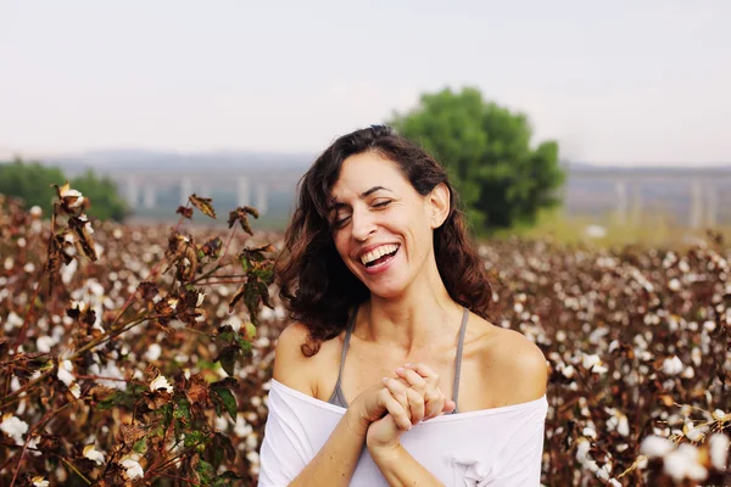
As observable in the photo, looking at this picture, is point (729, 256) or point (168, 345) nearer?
point (168, 345)

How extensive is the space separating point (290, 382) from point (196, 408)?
248 millimetres

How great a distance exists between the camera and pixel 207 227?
747 inches

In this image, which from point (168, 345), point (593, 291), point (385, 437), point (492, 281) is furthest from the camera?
point (593, 291)

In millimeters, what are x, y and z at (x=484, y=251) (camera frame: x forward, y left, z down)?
(12617, -1796, 120)

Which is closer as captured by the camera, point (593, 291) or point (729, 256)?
point (593, 291)

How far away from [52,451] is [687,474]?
76.9 inches

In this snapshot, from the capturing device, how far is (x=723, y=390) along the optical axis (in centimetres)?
285

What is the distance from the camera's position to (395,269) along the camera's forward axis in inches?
80.0

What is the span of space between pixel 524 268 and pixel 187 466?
724 cm

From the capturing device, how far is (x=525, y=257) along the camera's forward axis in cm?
1177

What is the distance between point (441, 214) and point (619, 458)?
0.98 metres

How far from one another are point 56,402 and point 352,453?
1775mm

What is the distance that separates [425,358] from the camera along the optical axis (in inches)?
82.6

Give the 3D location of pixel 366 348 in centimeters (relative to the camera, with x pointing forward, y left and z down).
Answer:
(218, 0, 28)

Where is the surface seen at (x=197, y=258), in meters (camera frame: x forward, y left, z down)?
(2.36, 0.47, 0.04)

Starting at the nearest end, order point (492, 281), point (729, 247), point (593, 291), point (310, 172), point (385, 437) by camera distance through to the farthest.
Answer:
point (385, 437) < point (310, 172) < point (492, 281) < point (593, 291) < point (729, 247)

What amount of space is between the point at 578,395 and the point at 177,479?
1.92m

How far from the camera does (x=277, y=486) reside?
2057 mm

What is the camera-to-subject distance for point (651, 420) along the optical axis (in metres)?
2.53

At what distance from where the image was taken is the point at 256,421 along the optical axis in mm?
3654

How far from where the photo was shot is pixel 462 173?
30.5 meters
